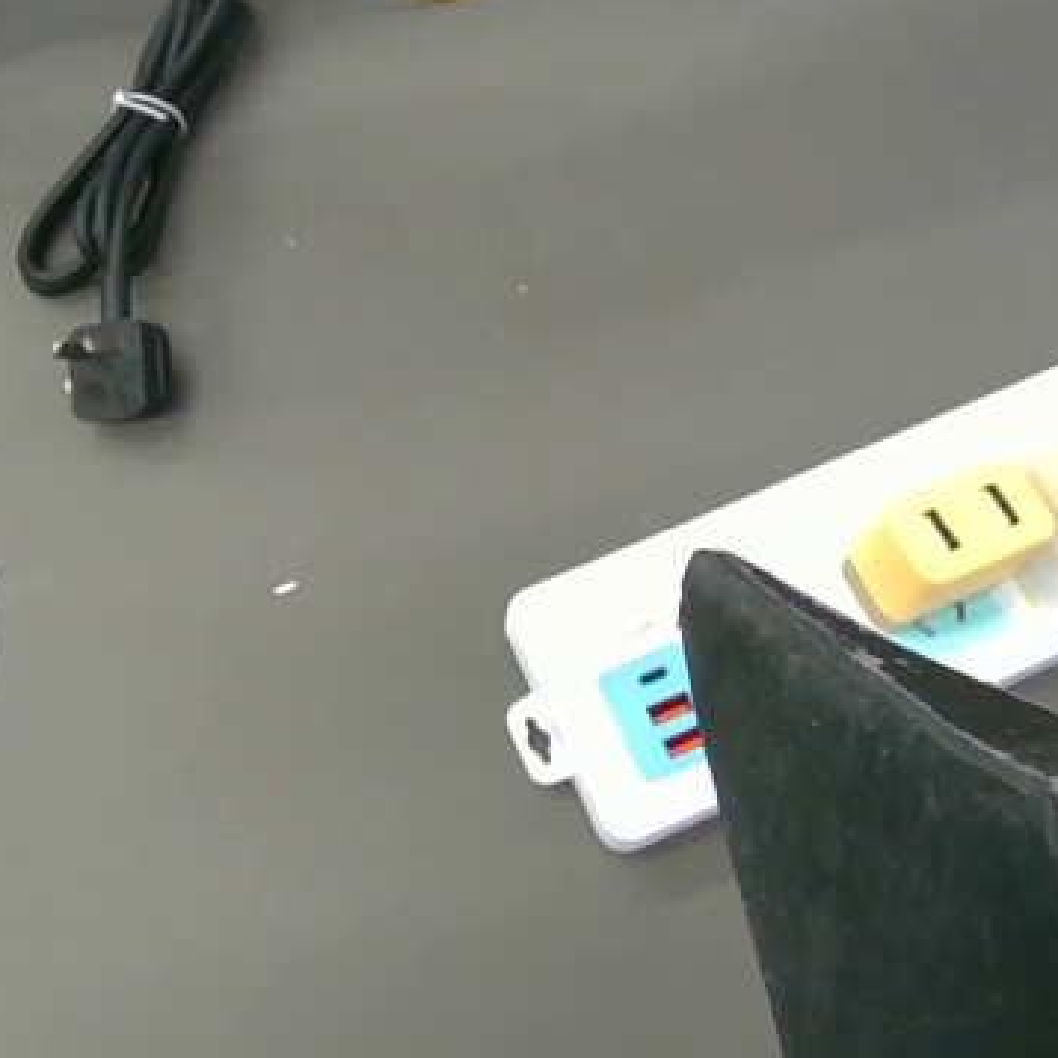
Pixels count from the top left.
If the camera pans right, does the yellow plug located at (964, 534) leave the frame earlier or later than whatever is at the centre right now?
later

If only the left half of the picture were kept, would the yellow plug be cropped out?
yes

